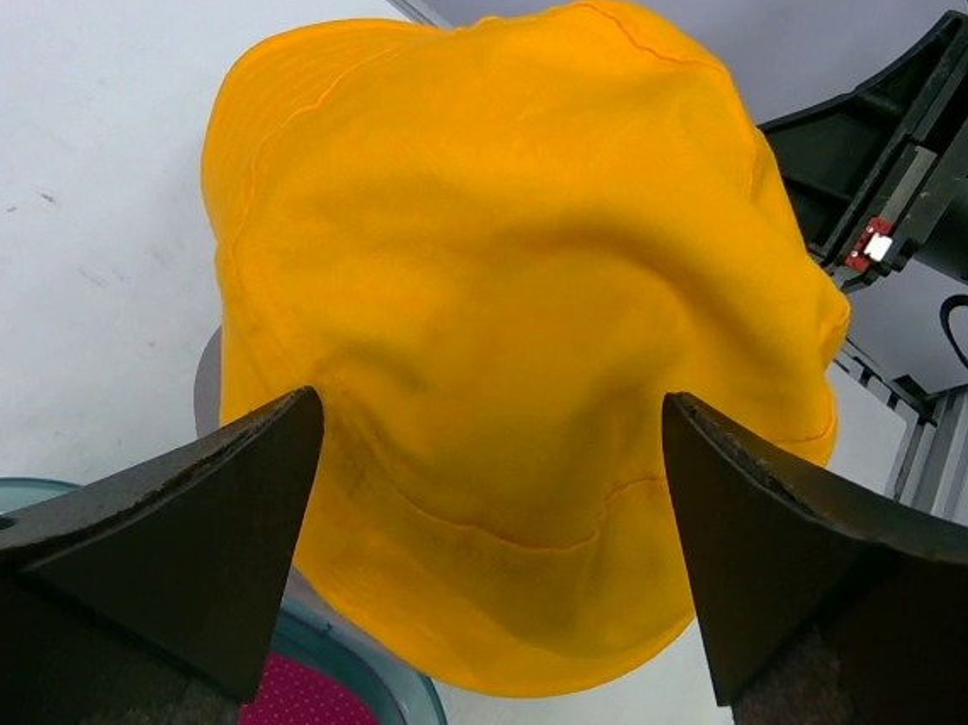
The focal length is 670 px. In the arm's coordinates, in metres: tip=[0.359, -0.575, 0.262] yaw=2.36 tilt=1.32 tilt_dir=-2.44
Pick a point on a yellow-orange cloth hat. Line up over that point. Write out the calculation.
Yellow-orange cloth hat: pixel (498, 233)
Where the gripper would land: (488, 406)
Offset right in the image ≈ -0.005 m
Offset up in the image ≈ 0.035 m
Image right, in the arm's axes = (cos(yaw), sin(yaw)) = (cos(2.36), sin(2.36)) = (-0.710, 0.704)
Image up, in the arm's axes = (-sin(yaw), cos(yaw)) = (-0.704, -0.710)
Move = offset right · image right + offset up · image up = -0.005 · (-0.710, 0.704) + 0.035 · (-0.704, -0.710) = (-0.021, -0.028) m
Goal = tip + move = (0.359, -0.575) + (-0.021, -0.028) = (0.338, -0.603) m
Length of the move = √((-0.021)² + (-0.028)²) = 0.035 m
Lined up before moving (within 0.02 m)? 0.035 ≥ 0.02, so no
